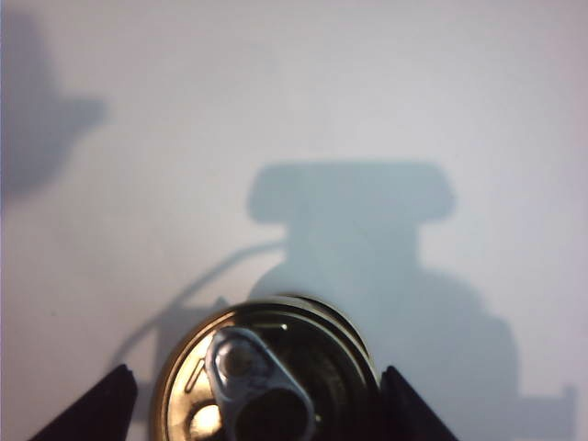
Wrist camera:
I need the actual distance from pixel (343, 118) to pixel (568, 283), not the on-screen one.
[A] 23 cm
[B] 11 cm

B

dist pixel (148, 219) to pixel (244, 281)?
[A] 3 cm
[B] 7 cm
[C] 5 cm
[D] 2 cm

C

How far back from the lens is pixel (229, 197)?
[A] 18 cm
[B] 9 cm
[C] 36 cm

A

At what distance from the camera does pixel (144, 406) appear?
[A] 10 cm
[B] 17 cm
[C] 48 cm
[D] 29 cm

B

Between pixel (144, 406) and pixel (229, 197), how far is it?
[A] 20 cm
[B] 14 cm
[C] 9 cm

C

Estimate depth: pixel (148, 219).
[A] 38 cm
[B] 18 cm

B

